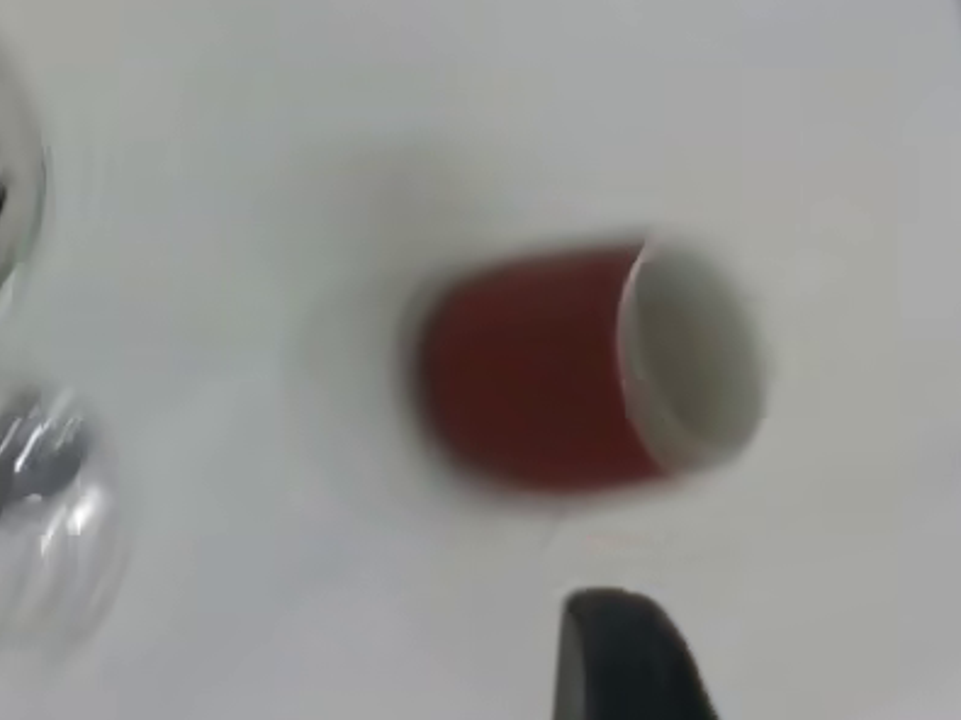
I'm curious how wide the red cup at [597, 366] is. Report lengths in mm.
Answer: 75
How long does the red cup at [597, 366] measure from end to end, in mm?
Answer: 110
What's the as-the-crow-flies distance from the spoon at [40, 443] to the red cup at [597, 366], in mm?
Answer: 163
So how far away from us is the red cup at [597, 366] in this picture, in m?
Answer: 0.439
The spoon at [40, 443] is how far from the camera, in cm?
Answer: 40.6
